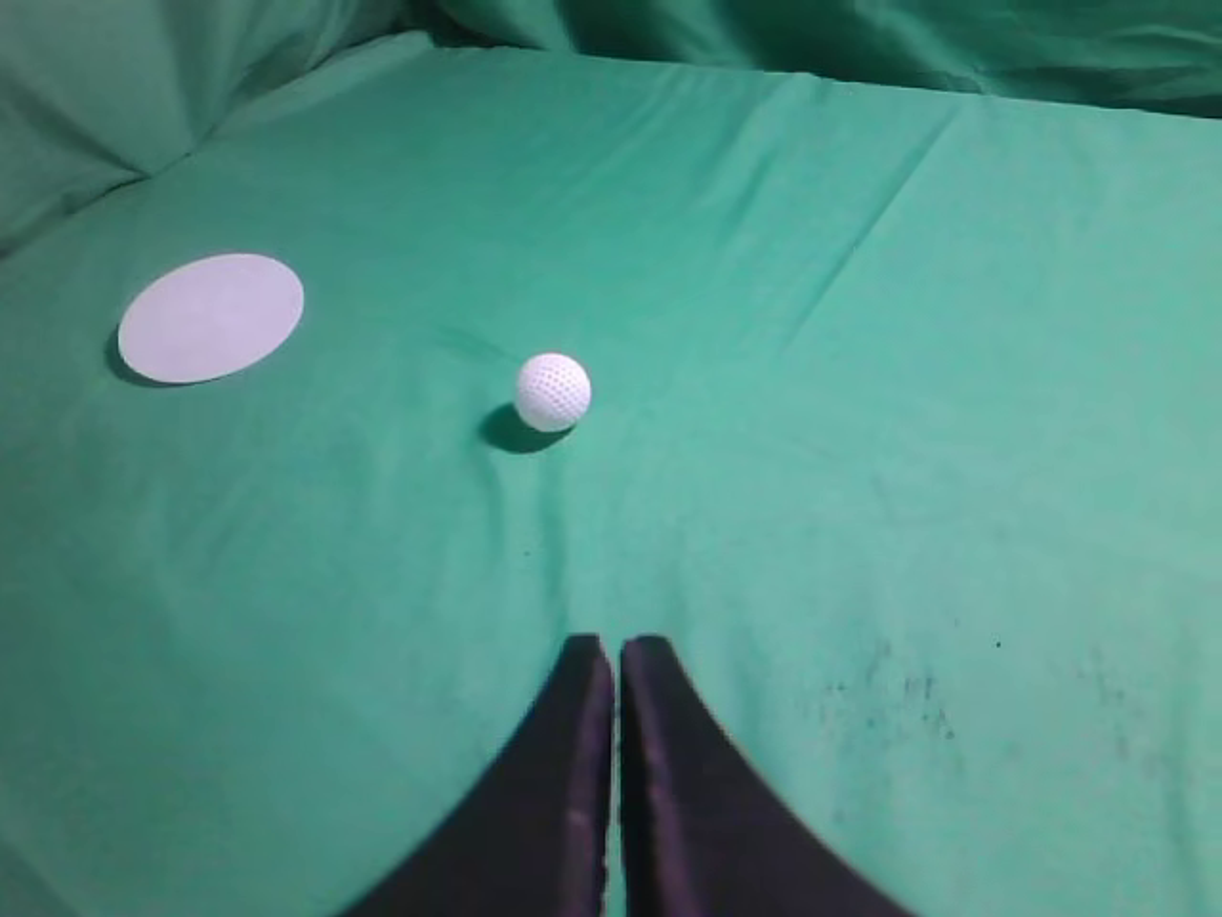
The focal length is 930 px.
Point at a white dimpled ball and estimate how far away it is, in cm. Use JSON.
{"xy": [554, 383], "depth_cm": 48.0}
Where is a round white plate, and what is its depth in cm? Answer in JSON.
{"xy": [218, 314], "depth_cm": 63.4}
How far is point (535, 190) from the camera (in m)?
0.698
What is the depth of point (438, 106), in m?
0.840
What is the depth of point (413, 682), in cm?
40.4
